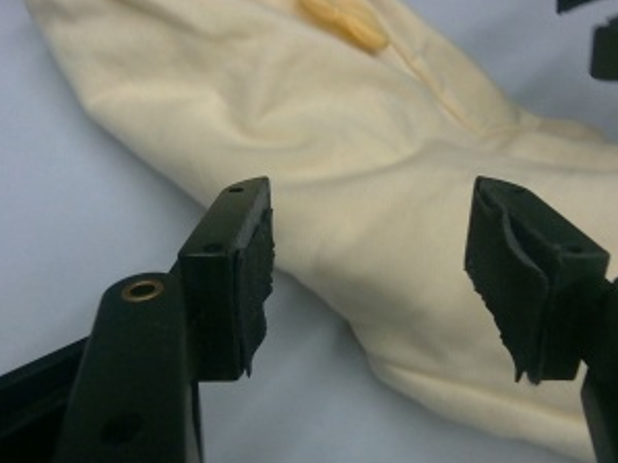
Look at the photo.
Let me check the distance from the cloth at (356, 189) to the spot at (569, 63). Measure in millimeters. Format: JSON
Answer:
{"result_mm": 227}
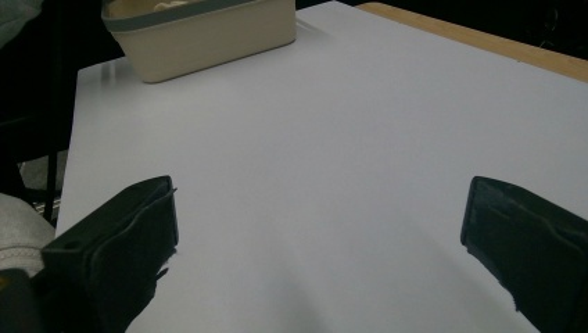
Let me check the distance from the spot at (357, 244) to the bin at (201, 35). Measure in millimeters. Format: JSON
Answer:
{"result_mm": 344}
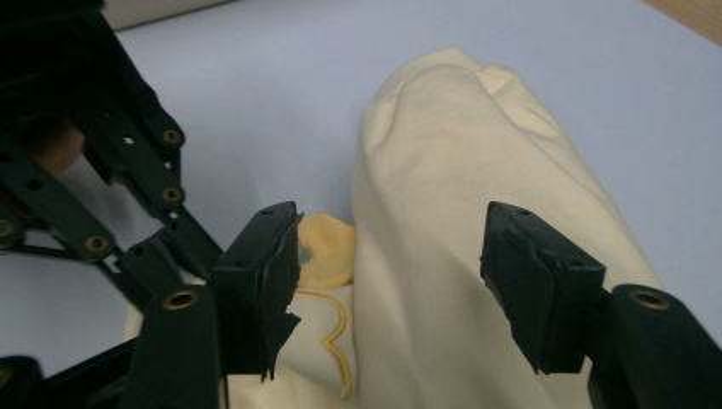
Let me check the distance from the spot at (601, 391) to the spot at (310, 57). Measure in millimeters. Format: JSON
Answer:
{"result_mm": 263}
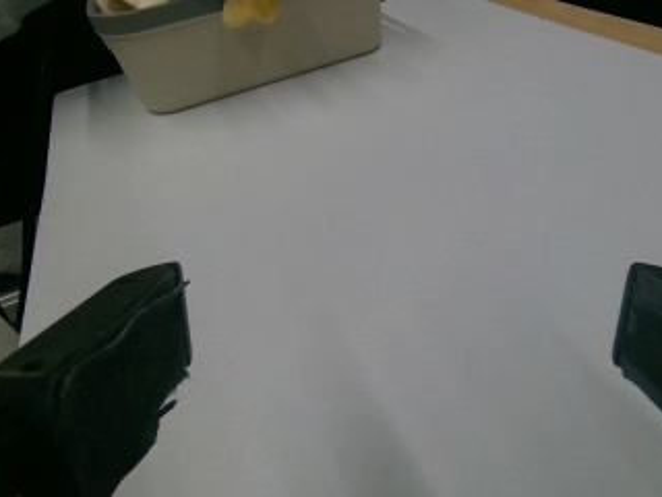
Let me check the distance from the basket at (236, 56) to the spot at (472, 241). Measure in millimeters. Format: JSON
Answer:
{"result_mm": 286}
